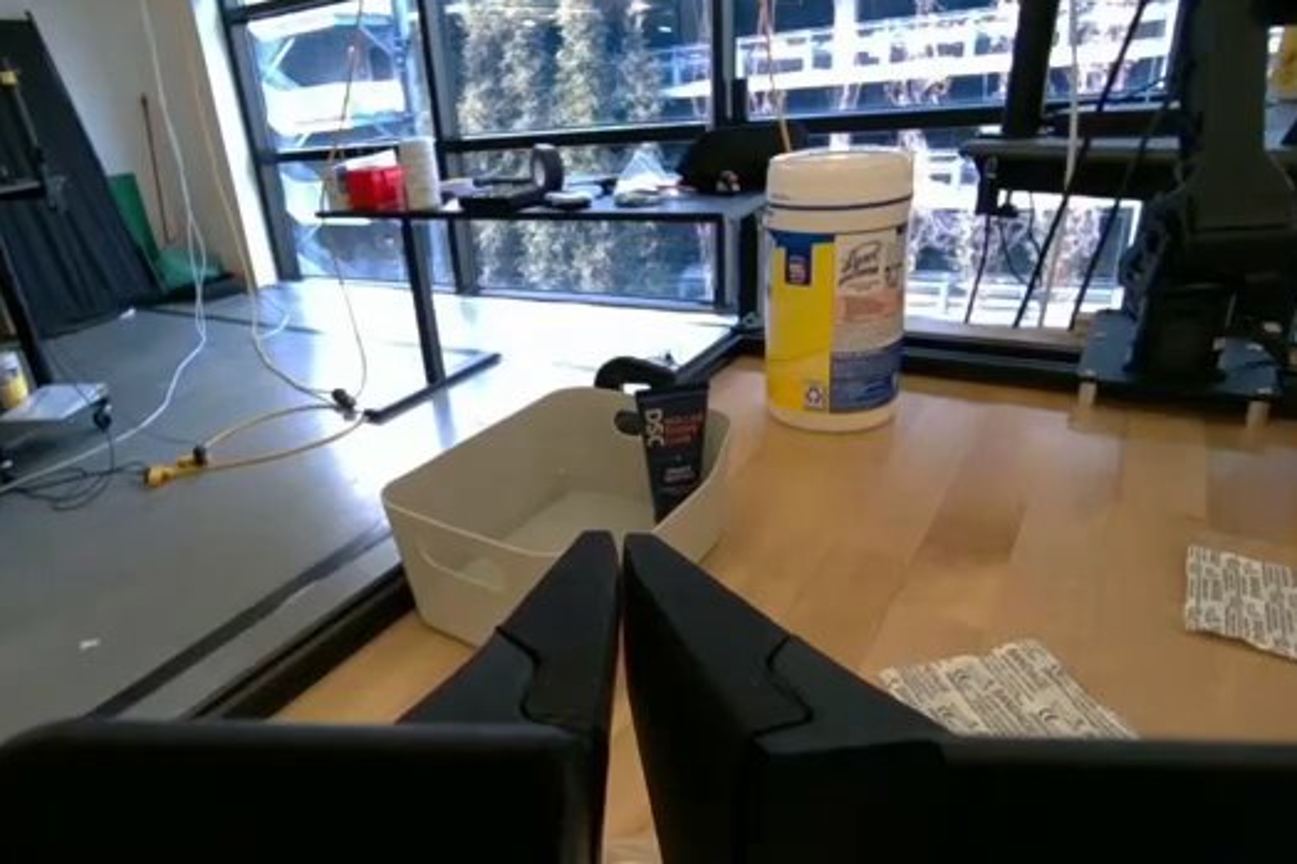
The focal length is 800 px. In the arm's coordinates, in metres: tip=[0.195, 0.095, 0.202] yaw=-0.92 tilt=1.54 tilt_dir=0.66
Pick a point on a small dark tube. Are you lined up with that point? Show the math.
Small dark tube: pixel (672, 407)
Going straight down, the gripper lands: below the image
Gap right in the image: about 0.061 m
Gap up in the image: about 0.364 m
Image right, in the arm's axes = (cos(yaw), sin(yaw)) = (cos(-0.92), sin(-0.92)) = (0.606, -0.796)
Image up, in the arm's axes = (-sin(yaw), cos(yaw)) = (0.796, 0.606)
Move = gap right * image right + gap up * image up = 0.061 * (0.606, -0.796) + 0.364 * (0.796, 0.606) = (0.327, 0.172) m
Target = tip + move = (0.195, 0.095) + (0.327, 0.172) = (0.522, 0.267) m
Length of the move = sqrt(0.327^2 + 0.172^2) = 0.369 m
Lined up (within 0.02 m)? 0.369 >= 0.02, so no
